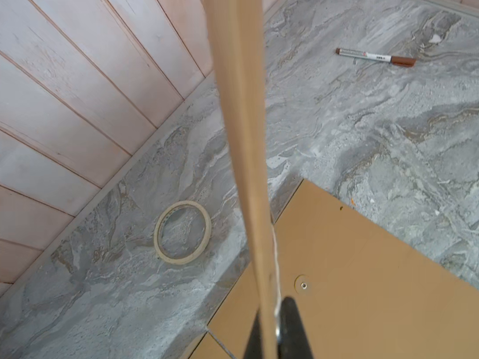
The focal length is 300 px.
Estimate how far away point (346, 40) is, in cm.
57.1
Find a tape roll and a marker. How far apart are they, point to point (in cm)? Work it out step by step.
Tape roll: at (182, 204), depth ≈ 48.0 cm
Marker: at (397, 60), depth ≈ 52.0 cm
Offset in the image plane ≈ 42.9 cm
Depth offset = 52.0 - 48.0 = 4.0 cm
Total distance = sqrt(offset in the image plane^2 + depth offset^2) = sqrt(42.9^2 + 4.0^2) = 43.1 cm
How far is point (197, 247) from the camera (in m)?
0.443
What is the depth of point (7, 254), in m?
0.476
